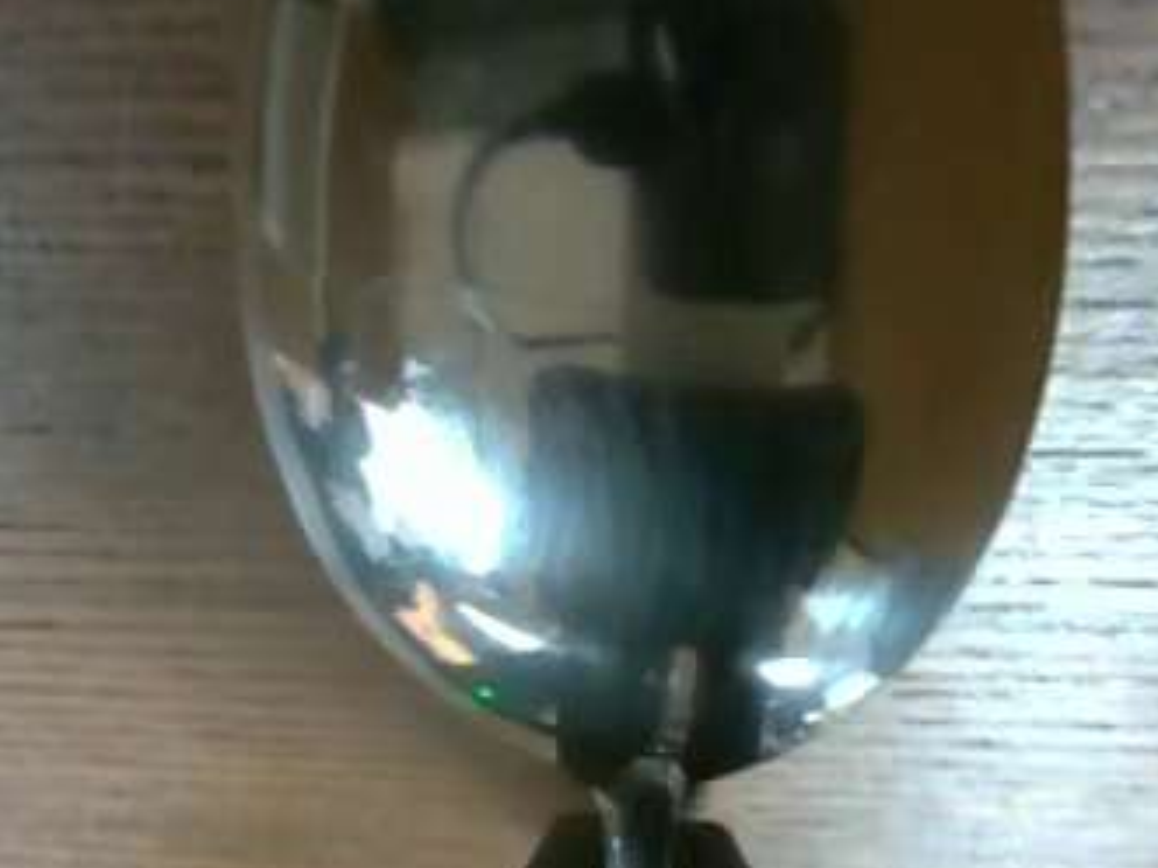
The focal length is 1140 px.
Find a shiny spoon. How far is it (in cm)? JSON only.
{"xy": [652, 173], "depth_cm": 6.1}
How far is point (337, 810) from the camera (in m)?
0.101
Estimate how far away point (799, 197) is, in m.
0.061
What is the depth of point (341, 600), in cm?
8.6
